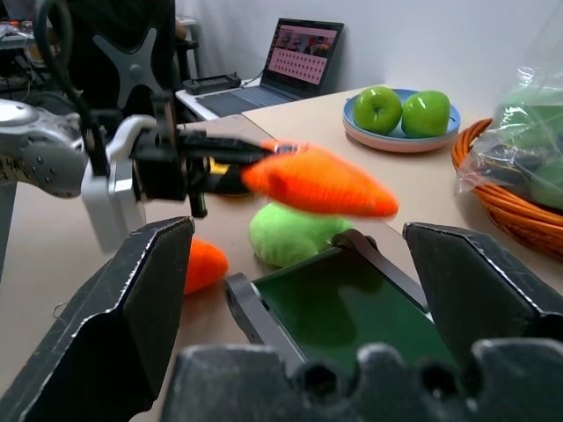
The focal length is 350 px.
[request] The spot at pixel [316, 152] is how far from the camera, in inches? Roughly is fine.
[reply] 9 inches
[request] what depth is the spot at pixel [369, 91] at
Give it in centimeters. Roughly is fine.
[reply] 54 centimeters
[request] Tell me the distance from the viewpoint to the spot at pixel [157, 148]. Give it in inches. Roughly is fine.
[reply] 9 inches
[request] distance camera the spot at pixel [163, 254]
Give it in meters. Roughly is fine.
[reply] 0.08 meters
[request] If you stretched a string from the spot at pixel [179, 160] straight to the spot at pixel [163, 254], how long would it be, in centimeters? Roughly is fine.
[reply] 18 centimeters
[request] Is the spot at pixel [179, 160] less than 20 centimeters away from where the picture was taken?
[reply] no
